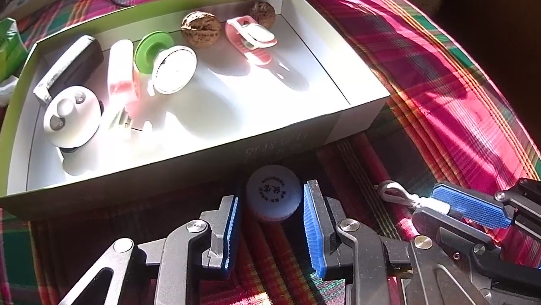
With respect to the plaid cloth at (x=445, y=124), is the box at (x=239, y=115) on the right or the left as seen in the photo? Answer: left
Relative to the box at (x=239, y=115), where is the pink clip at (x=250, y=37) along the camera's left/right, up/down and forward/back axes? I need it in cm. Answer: right by 0.5; up by 5.7; forward by 1.9
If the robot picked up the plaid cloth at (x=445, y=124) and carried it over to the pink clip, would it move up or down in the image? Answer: up
